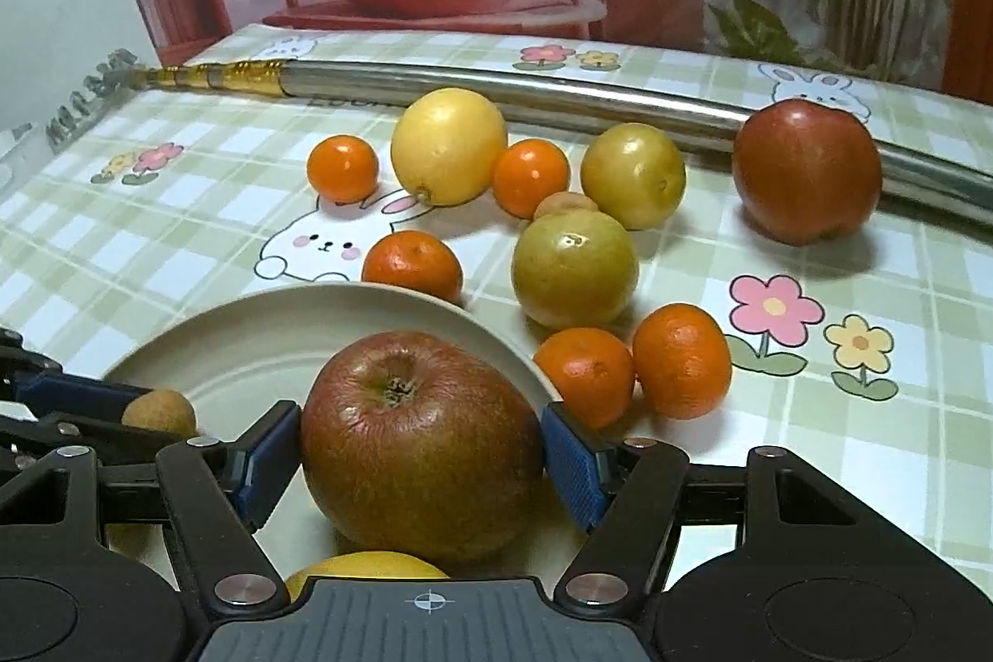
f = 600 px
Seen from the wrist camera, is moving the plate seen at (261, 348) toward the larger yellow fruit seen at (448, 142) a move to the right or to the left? right
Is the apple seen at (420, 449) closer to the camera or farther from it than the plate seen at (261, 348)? closer
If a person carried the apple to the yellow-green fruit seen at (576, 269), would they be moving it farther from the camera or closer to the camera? farther
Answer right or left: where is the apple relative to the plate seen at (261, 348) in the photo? right
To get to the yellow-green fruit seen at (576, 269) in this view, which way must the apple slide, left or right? right
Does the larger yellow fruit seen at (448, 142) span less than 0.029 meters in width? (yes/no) no
